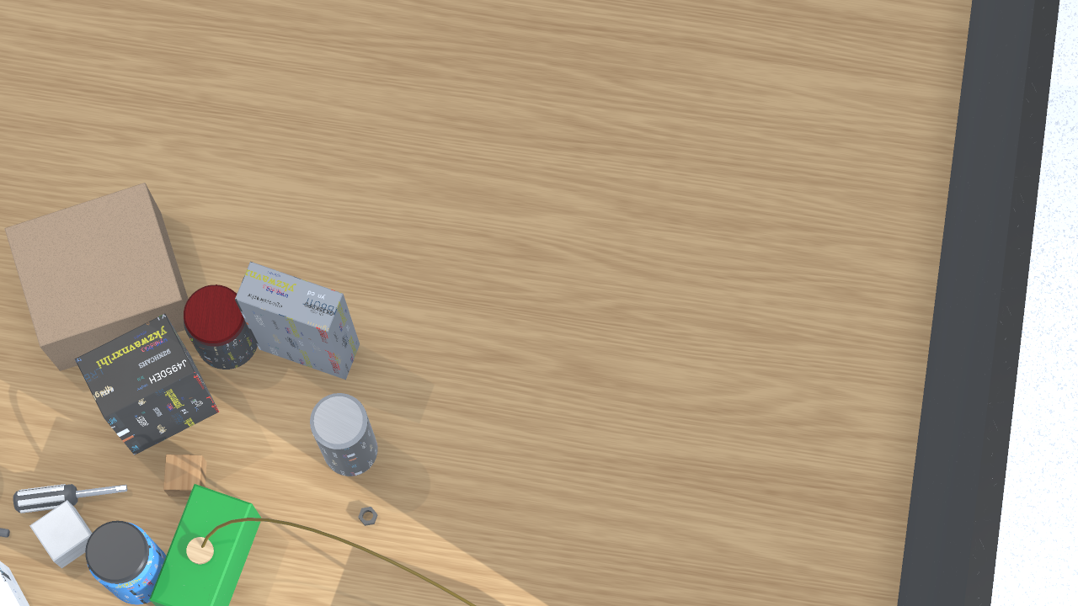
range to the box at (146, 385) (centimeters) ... 228
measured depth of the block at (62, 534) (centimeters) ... 237
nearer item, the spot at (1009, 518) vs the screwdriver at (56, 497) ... screwdriver at (56, 497)
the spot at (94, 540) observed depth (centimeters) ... 228
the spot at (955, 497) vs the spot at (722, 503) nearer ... spot at (955, 497)
